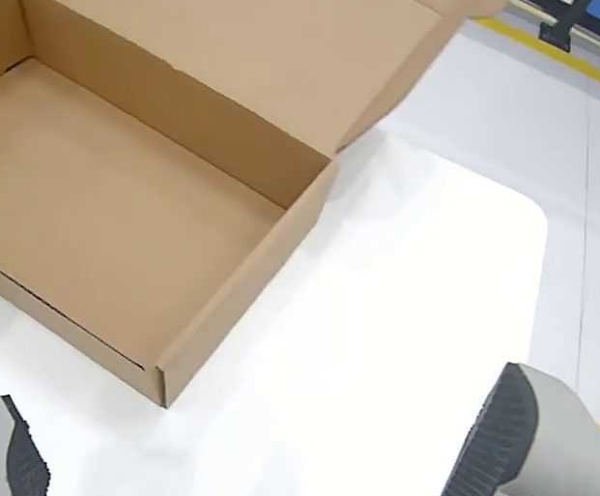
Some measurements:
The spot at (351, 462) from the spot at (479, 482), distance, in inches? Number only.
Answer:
8.9
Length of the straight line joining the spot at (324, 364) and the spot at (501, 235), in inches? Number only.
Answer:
8.6
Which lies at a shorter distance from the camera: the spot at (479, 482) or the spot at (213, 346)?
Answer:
spot at (479, 482)
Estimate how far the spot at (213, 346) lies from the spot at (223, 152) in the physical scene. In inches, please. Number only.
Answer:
6.7
